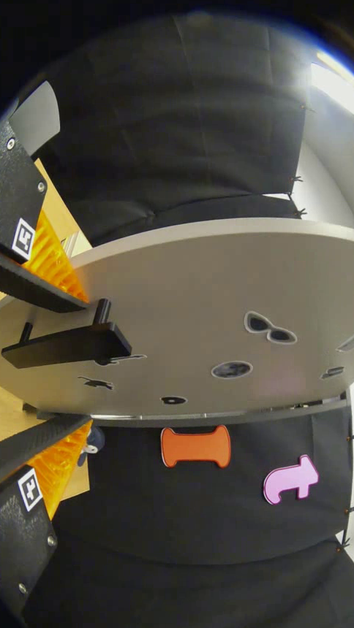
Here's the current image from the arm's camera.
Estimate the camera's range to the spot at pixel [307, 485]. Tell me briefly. The depth is 0.668 meters.
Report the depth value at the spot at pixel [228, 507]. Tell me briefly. Close to 0.707 meters.
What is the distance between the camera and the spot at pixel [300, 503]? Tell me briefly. It's 0.638 meters away.
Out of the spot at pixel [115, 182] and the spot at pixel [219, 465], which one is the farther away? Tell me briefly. The spot at pixel [115, 182] is the more distant one.
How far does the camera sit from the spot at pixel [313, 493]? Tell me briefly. Roughly 0.643 meters from the viewpoint.
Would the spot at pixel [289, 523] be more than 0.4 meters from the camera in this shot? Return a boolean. true
